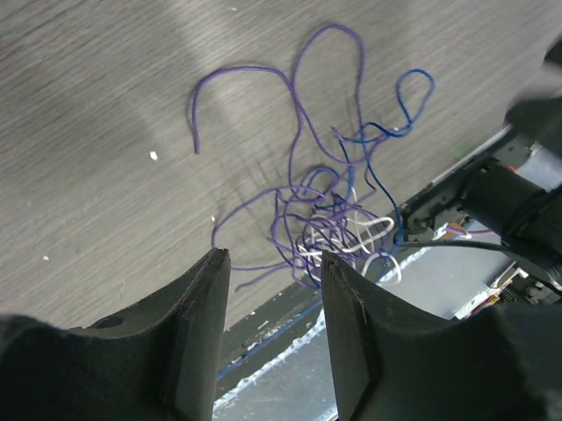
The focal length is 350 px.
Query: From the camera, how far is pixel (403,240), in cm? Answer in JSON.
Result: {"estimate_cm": 38.1}
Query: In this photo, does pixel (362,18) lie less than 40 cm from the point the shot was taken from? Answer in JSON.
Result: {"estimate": true}
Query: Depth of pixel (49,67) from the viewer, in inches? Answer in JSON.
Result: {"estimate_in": 5.4}
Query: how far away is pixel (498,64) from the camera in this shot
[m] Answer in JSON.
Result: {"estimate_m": 0.290}
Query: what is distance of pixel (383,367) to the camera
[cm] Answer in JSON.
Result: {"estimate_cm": 6.1}
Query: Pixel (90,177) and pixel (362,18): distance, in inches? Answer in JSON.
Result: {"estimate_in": 6.8}
